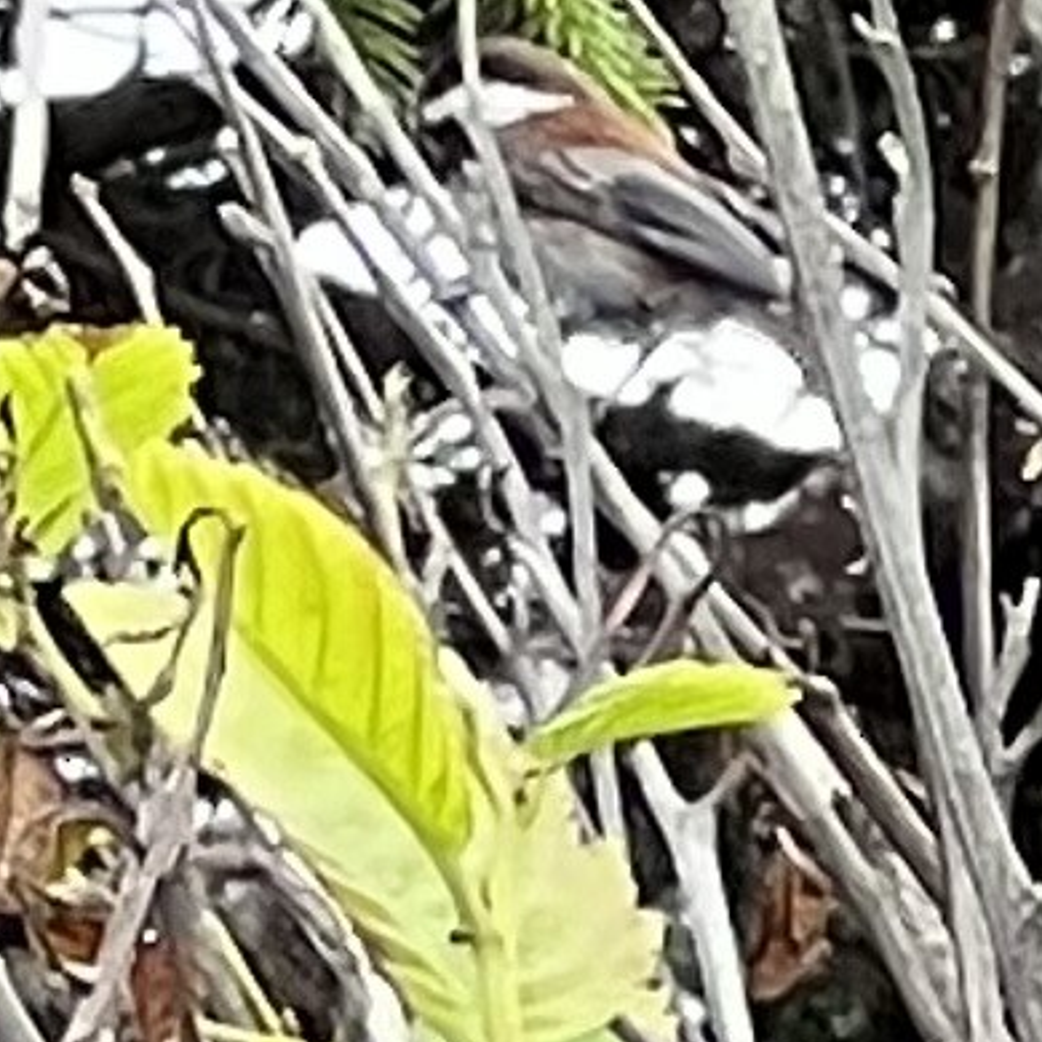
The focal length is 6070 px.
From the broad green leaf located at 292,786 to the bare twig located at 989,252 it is 42 centimeters.
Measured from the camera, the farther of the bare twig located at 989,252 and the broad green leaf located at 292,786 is the bare twig.
